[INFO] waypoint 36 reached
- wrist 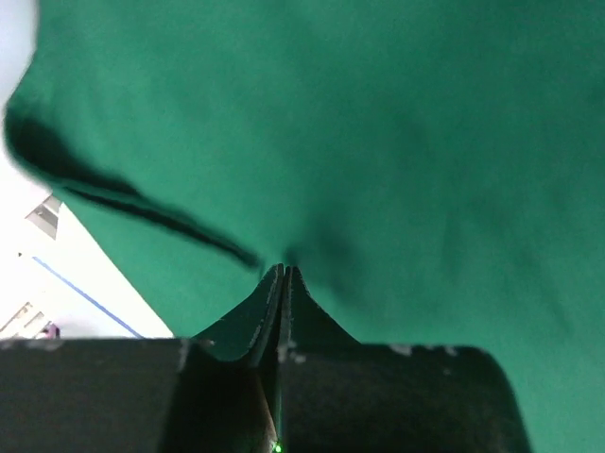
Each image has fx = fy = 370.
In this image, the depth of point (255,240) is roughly sixteen centimetres.
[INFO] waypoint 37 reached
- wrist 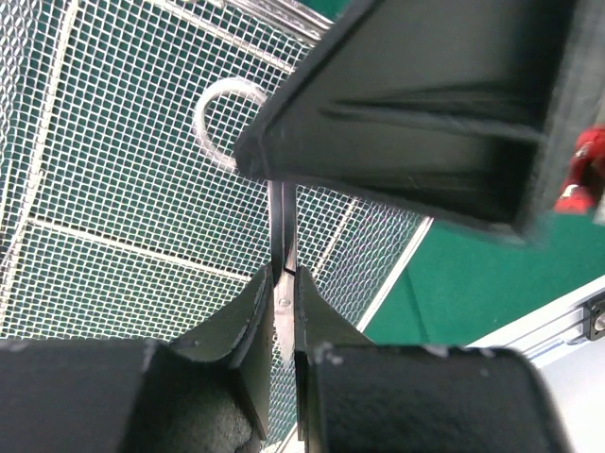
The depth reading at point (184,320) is thirty centimetres.
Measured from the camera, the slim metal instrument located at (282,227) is fourteen centimetres away.
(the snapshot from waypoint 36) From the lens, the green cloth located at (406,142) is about ten centimetres away.
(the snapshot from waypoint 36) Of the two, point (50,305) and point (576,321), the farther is point (50,305).
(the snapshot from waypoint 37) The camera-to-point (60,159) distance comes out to twenty-three centimetres.
